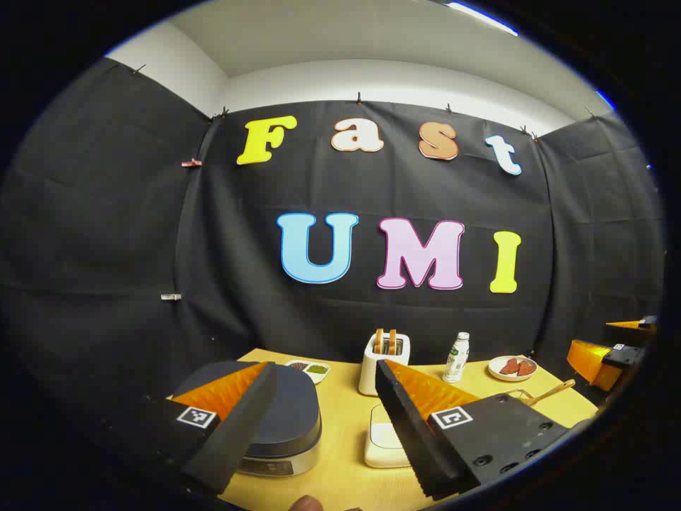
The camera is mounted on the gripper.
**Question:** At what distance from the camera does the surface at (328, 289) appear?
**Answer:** ~88.0 centimetres

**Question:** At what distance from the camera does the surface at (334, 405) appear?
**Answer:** ~49.8 centimetres

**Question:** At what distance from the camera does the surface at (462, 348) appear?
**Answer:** ~56.5 centimetres

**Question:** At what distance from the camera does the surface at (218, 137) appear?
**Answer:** ~94.9 centimetres

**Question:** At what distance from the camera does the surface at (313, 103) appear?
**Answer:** ~95.7 centimetres

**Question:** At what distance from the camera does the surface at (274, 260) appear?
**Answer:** ~90.0 centimetres

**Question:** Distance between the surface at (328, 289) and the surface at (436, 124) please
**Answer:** ~101.0 centimetres

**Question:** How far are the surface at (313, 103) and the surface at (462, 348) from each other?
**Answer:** ~140.2 centimetres

